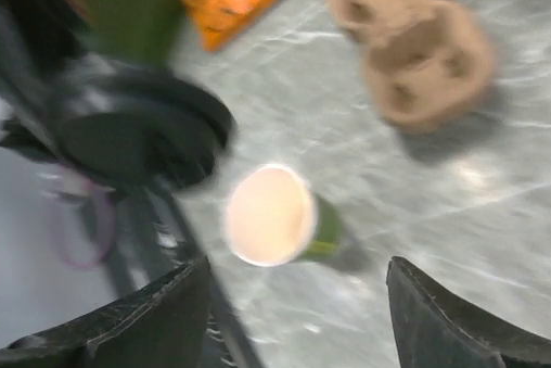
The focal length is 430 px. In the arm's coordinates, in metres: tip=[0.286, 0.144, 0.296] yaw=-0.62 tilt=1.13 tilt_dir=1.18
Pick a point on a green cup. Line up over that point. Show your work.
Green cup: at (279, 224)
Where the gripper would land: (440, 289)
Offset right in the image ≈ -0.129 m
Offset up in the image ≈ 0.058 m
Image right, in the arm's axes = (cos(yaw), sin(yaw)) = (cos(-0.62), sin(-0.62)) = (0.814, -0.581)
Image up, in the arm's axes = (-sin(yaw), cos(yaw)) = (0.581, 0.814)
Move = offset right × image right + offset up × image up = -0.129 × (0.814, -0.581) + 0.058 × (0.581, 0.814) = (-0.071, 0.122) m
New position = tip + move = (0.286, 0.144) + (-0.071, 0.122) = (0.215, 0.266) m
Length of the move = √((-0.071)² + 0.122²) = 0.141 m
Lined up before the move (within 0.02 m)? 0.141 ≥ 0.02, so no
